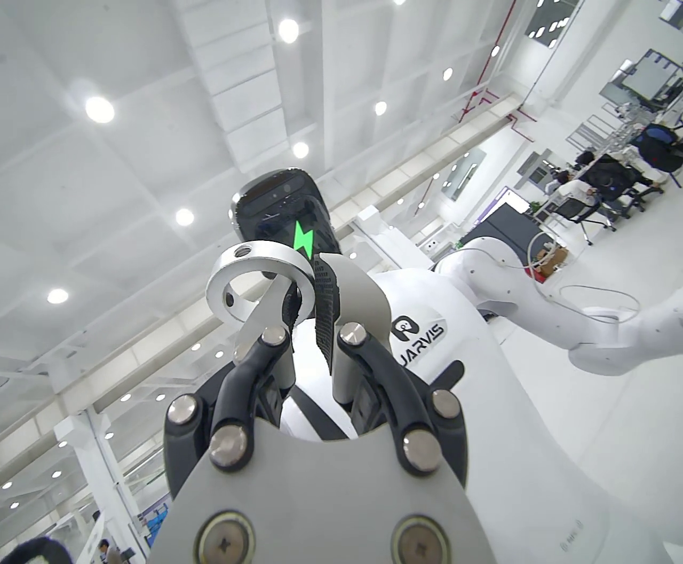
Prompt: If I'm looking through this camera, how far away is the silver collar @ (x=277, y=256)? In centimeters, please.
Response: 11.8 centimeters

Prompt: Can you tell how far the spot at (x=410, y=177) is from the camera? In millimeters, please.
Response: 4764 millimeters

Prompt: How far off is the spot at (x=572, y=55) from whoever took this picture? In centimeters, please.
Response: 345.5 centimeters

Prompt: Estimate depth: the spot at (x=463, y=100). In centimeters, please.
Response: 483.0 centimeters

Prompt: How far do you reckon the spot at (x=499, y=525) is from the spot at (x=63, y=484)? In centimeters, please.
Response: 740.1 centimeters

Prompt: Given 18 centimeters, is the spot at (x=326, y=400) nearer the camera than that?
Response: No

